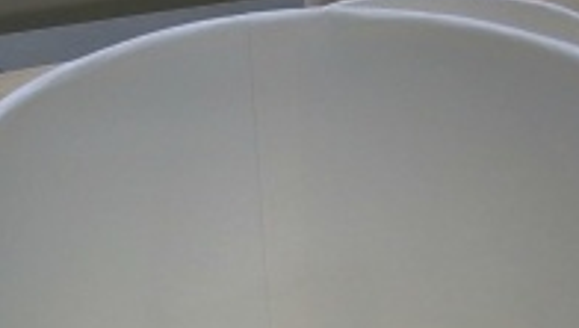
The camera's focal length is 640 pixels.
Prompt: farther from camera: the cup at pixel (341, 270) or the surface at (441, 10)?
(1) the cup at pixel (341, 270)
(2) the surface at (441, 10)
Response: 2

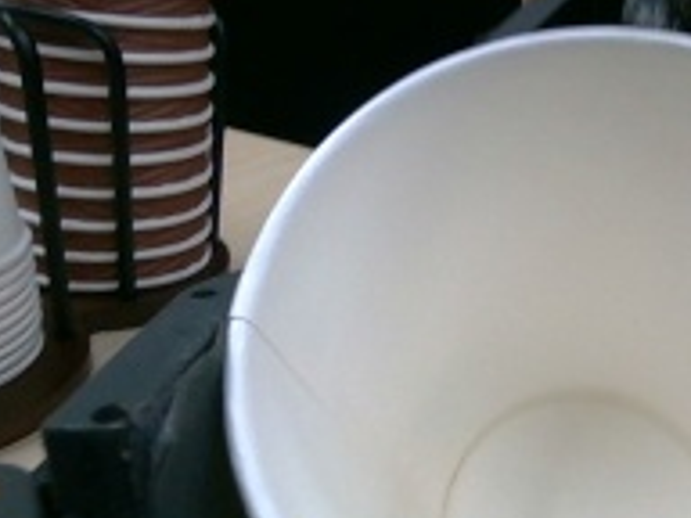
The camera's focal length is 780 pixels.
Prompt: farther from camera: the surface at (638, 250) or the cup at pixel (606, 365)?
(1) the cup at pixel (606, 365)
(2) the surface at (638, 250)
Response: 1

